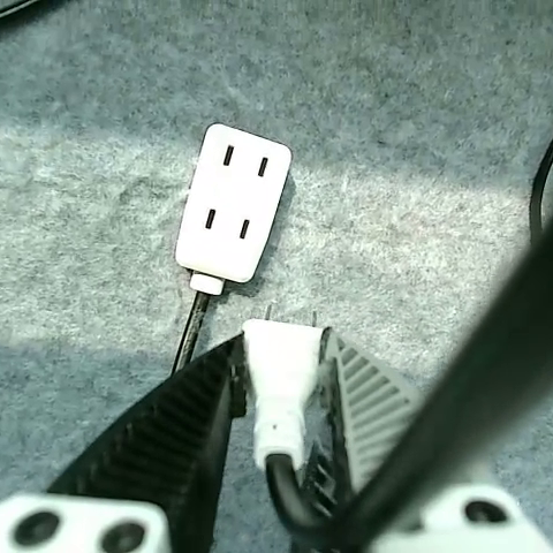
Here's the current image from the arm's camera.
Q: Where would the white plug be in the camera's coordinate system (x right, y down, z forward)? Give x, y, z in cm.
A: [-0.1, 2.7, 12.8]
